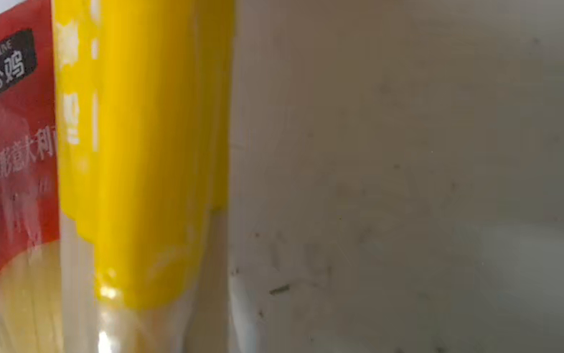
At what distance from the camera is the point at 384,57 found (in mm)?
119

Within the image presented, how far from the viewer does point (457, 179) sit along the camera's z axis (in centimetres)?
11.4

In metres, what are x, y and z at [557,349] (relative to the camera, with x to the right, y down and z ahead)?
(0.045, 0.027, 0.108)

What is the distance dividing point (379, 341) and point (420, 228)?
0.091 feet

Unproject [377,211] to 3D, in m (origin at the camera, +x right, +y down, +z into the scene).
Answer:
(0.019, 0.007, 0.125)

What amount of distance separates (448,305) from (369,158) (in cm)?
3.2

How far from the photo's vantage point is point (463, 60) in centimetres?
11.0

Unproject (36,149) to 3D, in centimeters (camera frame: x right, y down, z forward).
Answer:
(-9.6, -0.9, 17.4)

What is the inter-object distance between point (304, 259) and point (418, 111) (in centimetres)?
4.7

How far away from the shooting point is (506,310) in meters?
0.112

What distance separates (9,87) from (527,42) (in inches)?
6.80

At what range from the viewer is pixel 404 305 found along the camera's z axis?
124 millimetres

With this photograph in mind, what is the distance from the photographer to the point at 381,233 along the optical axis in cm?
12.5

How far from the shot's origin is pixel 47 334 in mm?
171

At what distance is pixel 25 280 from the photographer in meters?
0.177

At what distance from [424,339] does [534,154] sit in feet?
0.141

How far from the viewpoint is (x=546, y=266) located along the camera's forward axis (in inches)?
4.22
